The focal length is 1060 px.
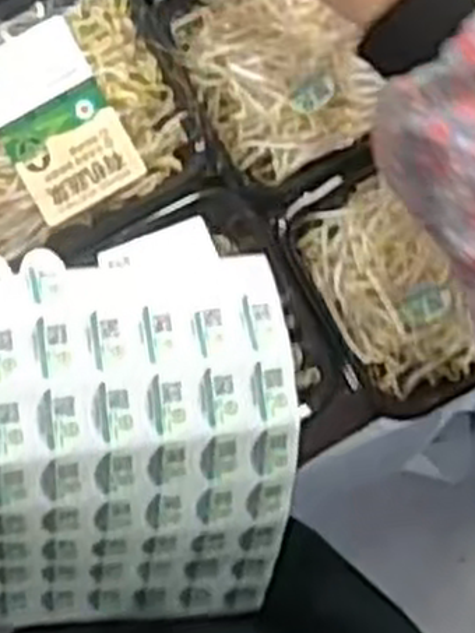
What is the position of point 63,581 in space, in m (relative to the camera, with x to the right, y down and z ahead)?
(-0.077, 0.116, 0.484)

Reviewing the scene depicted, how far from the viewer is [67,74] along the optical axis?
0.502m

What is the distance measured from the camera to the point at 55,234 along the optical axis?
0.523 metres

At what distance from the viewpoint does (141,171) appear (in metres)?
0.513

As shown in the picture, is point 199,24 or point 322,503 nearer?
point 199,24

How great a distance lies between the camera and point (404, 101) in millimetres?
414

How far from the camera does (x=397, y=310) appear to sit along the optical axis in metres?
0.535

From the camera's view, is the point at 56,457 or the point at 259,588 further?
the point at 259,588

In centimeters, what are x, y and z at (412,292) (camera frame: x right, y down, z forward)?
(8.6, -1.2, 53.5)

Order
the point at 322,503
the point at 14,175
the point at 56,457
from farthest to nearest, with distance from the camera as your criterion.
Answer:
the point at 322,503, the point at 14,175, the point at 56,457

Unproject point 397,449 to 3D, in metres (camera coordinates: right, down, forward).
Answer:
(0.197, 0.162, 1.378)

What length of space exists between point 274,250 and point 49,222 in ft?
0.365

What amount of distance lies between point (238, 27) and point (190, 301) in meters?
0.175

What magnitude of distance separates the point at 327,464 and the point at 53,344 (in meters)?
1.030

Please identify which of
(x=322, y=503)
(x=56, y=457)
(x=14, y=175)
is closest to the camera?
(x=56, y=457)

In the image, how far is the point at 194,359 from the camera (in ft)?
1.379

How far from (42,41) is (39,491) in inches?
8.63

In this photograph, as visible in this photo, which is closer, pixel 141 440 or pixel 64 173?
pixel 141 440

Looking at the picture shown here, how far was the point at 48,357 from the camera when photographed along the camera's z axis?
15.82 inches

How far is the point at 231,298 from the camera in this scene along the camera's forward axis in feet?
1.409

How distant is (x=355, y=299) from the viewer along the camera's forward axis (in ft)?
1.773

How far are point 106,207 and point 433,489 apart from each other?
951 mm

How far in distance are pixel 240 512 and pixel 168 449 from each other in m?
0.051
